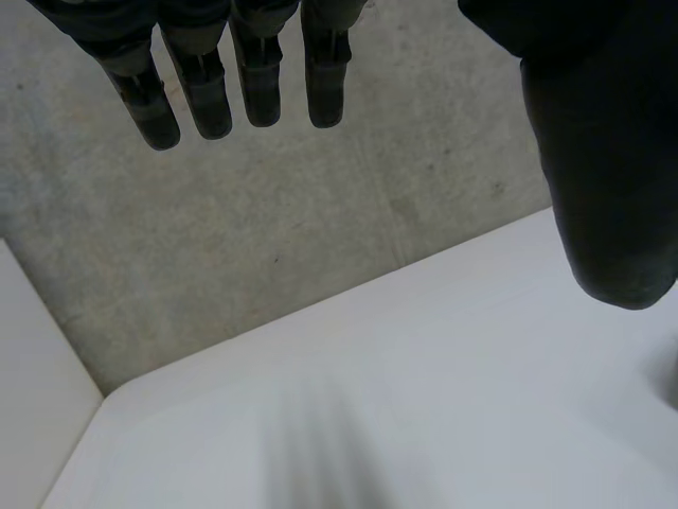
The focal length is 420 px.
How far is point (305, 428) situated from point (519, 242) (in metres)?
0.47

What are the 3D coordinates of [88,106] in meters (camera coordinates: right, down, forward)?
(-0.366, -0.220, 0.599)

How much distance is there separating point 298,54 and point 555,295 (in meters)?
0.51

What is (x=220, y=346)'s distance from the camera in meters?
0.71

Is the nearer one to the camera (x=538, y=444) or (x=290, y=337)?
(x=538, y=444)

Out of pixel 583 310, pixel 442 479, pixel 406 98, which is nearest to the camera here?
pixel 442 479

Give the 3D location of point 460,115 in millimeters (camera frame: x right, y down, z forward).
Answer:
(207, -246, 713)

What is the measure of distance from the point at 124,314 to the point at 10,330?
6.23 inches

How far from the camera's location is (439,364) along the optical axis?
483 millimetres

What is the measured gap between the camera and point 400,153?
0.71 metres

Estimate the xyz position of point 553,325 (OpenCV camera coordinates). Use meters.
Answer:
(0.247, 0.078, 0.479)

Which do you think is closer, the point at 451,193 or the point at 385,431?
the point at 385,431

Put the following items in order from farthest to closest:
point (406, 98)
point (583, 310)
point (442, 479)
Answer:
point (406, 98) > point (583, 310) > point (442, 479)

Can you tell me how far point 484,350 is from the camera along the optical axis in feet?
1.57

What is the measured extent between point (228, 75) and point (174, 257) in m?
0.30

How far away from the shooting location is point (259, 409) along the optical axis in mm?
512

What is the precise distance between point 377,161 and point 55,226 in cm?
51.8

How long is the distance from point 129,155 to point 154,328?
28.5 cm

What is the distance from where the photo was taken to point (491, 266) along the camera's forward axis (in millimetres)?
650

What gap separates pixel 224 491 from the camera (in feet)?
1.34

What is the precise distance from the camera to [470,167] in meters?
0.74

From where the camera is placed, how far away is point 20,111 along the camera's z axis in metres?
0.58

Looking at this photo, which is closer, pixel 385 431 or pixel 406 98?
pixel 385 431
